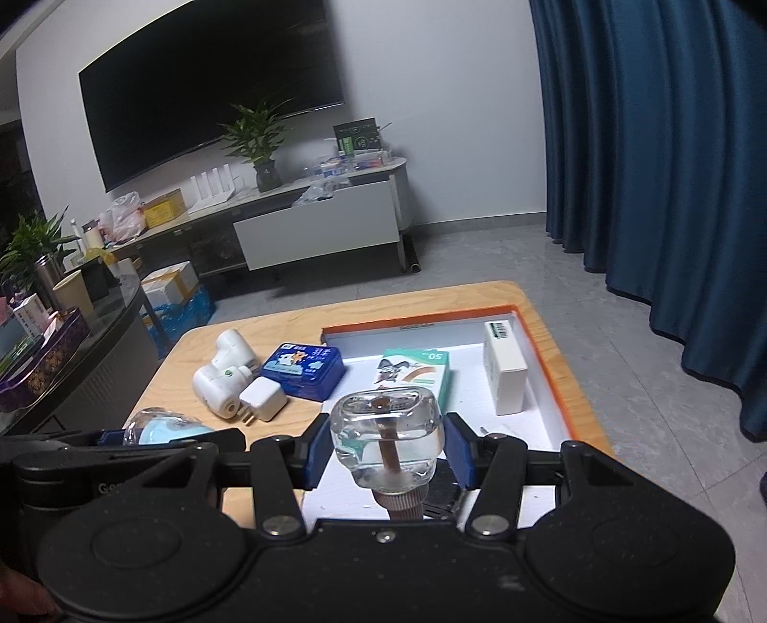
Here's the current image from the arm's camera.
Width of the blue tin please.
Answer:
approx. 6.2 cm
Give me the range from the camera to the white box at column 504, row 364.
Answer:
approx. 29.5 cm
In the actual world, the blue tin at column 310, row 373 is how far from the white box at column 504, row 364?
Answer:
approx. 19.7 cm
